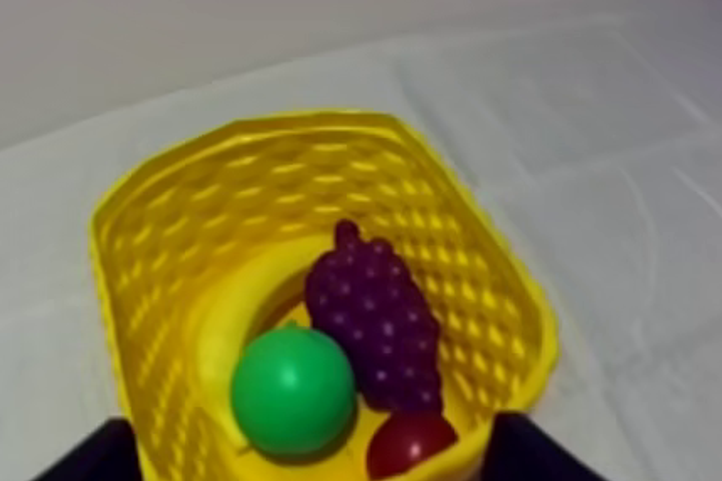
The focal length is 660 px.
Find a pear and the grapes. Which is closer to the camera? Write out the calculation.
Pear: pixel (295, 389), depth ≈ 31.1 cm
Grapes: pixel (376, 322), depth ≈ 34.3 cm
Depths: 31.1 < 34.3
Answer: pear
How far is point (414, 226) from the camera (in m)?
0.369
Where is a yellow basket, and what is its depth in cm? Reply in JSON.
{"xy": [175, 227], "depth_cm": 36.6}
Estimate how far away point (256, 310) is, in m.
0.371
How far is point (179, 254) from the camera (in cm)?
37.6
